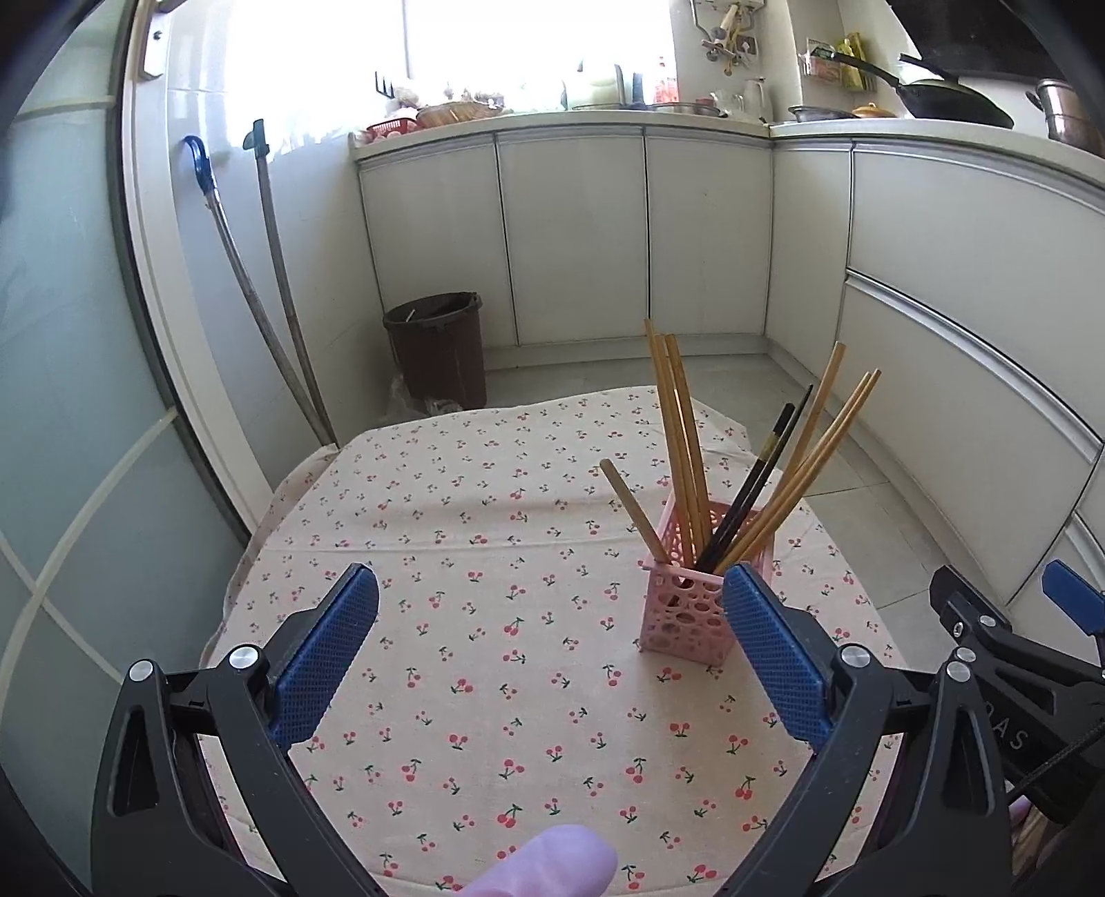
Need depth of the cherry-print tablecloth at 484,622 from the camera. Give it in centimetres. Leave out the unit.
32.6

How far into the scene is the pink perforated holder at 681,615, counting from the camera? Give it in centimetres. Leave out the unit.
25.5

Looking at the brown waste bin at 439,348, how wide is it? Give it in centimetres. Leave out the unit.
22.3

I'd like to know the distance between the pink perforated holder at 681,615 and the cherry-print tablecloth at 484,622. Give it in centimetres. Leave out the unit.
16.0

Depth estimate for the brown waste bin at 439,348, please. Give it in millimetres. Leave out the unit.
969

